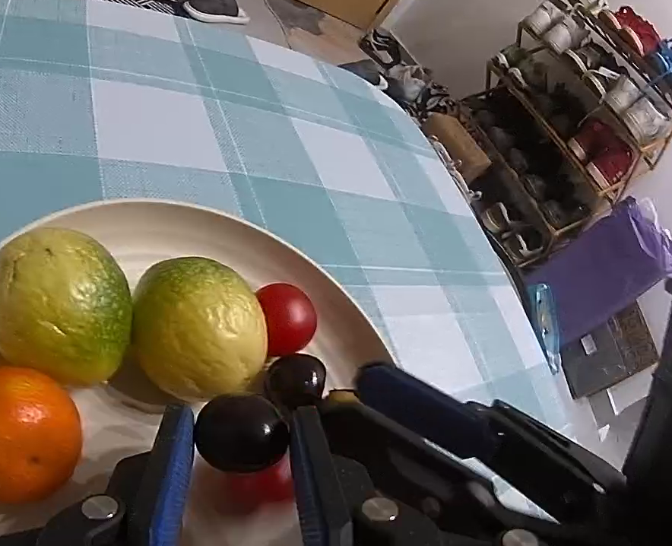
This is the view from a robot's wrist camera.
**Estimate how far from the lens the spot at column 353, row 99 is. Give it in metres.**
0.482 m

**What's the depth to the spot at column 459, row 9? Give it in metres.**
2.097 m

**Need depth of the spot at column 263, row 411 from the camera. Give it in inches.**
5.1 in

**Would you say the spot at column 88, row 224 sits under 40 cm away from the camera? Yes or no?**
yes

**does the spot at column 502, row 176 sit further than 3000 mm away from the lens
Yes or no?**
no

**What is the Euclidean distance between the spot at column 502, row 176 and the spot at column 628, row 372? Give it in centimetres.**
92.0 cm

